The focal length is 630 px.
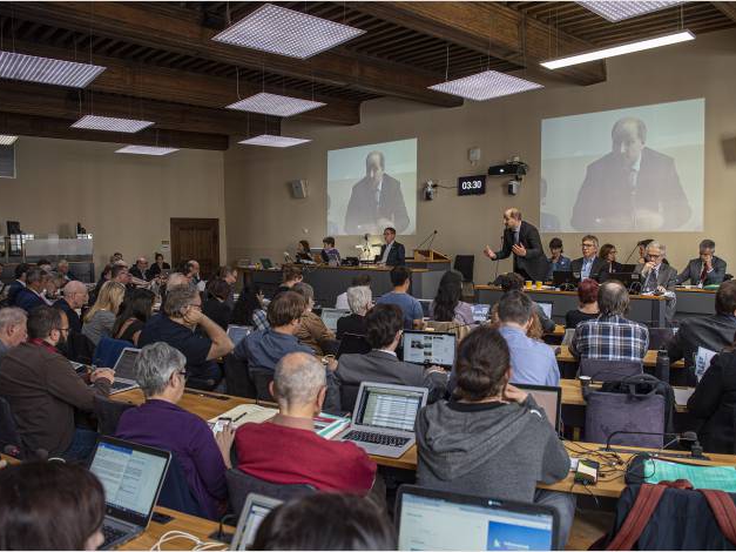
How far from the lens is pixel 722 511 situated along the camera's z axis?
69.8 inches

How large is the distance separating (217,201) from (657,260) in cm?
1188

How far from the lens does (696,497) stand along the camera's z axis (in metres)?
1.82

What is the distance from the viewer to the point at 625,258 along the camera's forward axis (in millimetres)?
9141

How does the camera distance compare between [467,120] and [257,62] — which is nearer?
[257,62]

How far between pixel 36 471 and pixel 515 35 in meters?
7.55

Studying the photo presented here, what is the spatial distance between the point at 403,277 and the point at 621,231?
4.96m

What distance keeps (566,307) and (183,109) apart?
8.91 meters

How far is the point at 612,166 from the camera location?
9156 mm

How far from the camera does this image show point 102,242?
14660 mm

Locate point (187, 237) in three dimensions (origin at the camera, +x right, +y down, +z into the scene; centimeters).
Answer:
(-456, -96, 1606)

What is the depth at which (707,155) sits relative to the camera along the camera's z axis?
27.1 feet

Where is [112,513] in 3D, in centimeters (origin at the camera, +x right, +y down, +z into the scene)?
(-81, 76, 203)

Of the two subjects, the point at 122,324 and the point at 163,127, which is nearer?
the point at 122,324

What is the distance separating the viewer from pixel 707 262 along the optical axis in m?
7.92

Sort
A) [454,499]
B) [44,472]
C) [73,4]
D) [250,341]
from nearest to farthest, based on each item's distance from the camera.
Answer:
[44,472]
[454,499]
[250,341]
[73,4]

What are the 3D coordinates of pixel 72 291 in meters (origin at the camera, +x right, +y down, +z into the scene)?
(-2.65, 0.14, 5.75)

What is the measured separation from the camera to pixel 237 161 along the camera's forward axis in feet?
53.1

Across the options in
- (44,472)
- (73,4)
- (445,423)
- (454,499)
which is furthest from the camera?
(73,4)

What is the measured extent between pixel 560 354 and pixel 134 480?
3.29 m

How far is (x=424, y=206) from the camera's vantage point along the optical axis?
1180cm

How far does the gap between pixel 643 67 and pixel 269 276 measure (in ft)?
25.2

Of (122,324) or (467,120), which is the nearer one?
(122,324)
